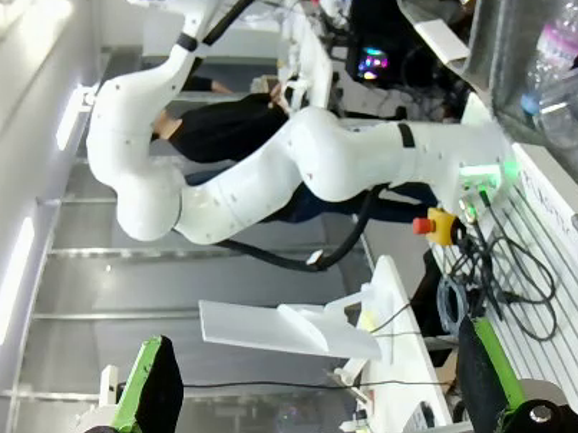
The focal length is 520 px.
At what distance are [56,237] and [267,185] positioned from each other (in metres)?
2.90

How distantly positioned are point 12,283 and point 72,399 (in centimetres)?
79.5

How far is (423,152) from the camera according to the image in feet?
3.08

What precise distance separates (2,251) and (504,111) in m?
3.04

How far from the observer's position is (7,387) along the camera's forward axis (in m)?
2.48

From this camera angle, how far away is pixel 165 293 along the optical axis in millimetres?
3263

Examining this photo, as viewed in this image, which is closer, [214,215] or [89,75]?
[214,215]

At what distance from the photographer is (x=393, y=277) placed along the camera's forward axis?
1223 mm

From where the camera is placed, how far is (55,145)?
3944mm

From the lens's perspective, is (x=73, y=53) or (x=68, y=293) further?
(x=73, y=53)

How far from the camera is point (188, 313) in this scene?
125.69 inches

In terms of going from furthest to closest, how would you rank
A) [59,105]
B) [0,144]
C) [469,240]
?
[59,105] → [0,144] → [469,240]

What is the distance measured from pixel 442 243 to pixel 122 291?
8.351 feet

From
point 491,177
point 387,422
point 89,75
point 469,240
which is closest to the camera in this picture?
point 491,177

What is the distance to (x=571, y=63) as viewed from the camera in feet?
1.73

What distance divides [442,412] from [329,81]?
1430 millimetres

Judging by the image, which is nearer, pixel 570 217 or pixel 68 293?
pixel 570 217

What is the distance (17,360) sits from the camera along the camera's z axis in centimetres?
261.8

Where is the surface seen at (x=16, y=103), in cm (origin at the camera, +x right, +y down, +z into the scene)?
(-184.6, -76.3, 315.8)

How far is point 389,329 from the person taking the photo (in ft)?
3.98

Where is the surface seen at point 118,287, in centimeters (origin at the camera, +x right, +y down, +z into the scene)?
(-109.1, 45.2, 320.7)

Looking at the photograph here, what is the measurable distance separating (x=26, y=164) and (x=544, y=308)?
11.319ft

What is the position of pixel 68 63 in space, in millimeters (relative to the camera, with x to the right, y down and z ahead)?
(-2003, -1383, 4319)
